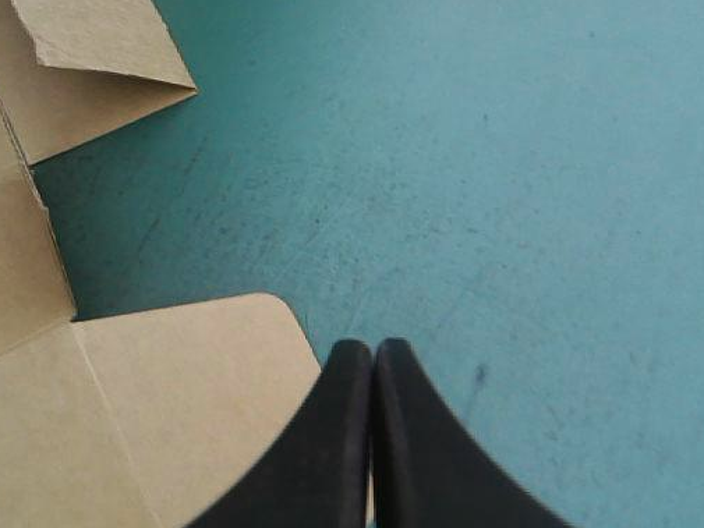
Estimate how far from the lens the box near column 2, row 257 is. -> 37.6cm
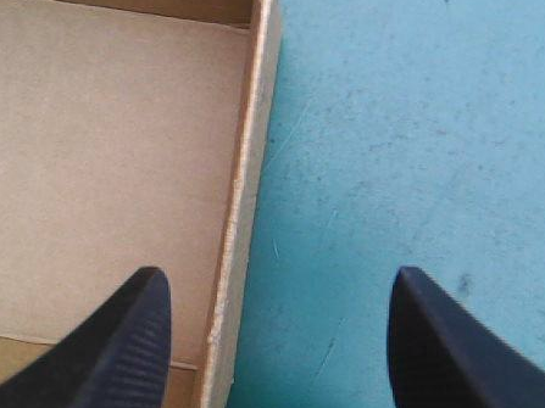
Estimate how far from the lens the box near column 64, row 133 is. -> 31.9cm
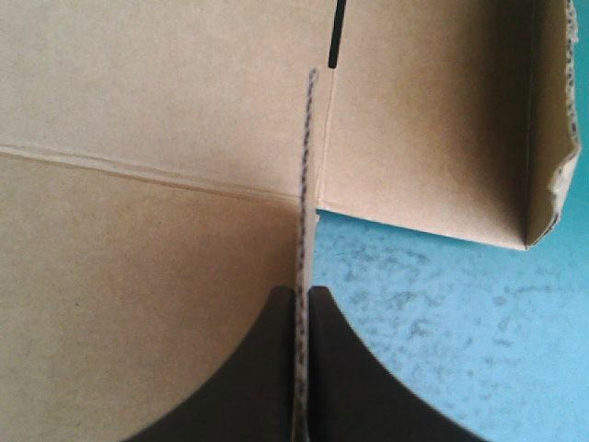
Estimate how far from the lens the box near column 137, row 111 is. -> 19.8cm
